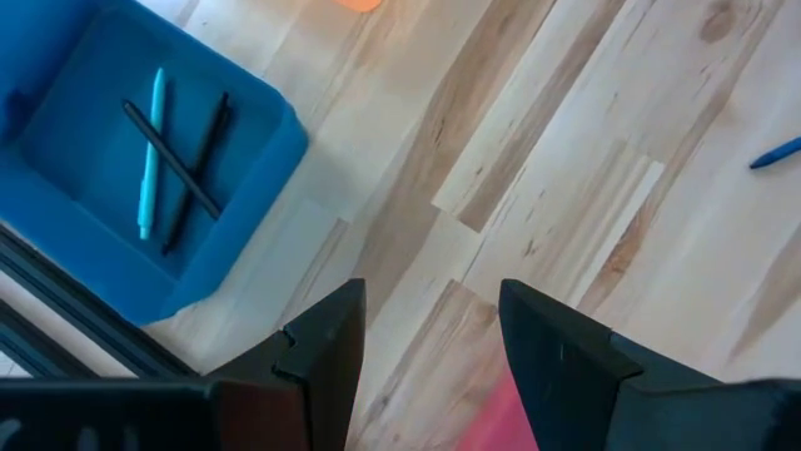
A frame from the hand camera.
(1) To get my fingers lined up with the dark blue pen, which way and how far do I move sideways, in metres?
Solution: 0.254 metres right
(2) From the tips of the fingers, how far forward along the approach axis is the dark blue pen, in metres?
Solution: 0.186 metres
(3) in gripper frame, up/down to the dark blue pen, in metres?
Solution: 0.009 metres up
